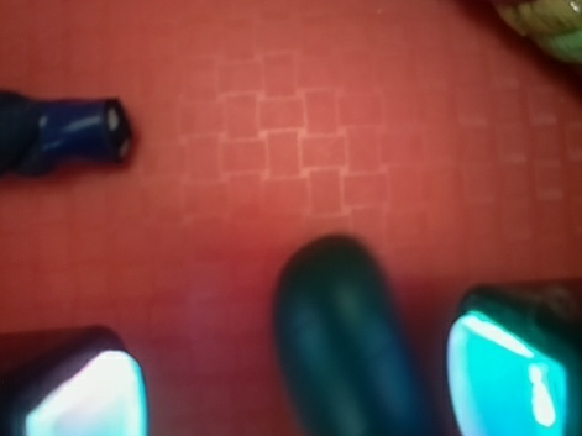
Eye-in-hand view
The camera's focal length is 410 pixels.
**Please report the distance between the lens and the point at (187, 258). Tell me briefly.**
It's about 8.3 centimetres away.

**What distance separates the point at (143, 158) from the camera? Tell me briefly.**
The point at (143, 158) sits about 8.3 centimetres away.

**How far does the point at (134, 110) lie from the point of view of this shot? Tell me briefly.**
Depth: 8.3 centimetres.

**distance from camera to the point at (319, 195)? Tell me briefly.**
It's 8.4 centimetres away.

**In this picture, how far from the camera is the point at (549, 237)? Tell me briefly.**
The camera is 8.6 centimetres from the point at (549, 237).

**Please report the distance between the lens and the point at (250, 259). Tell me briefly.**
The camera is 8.4 centimetres from the point at (250, 259).

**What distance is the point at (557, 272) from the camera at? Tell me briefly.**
Somewhere near 8.6 centimetres.

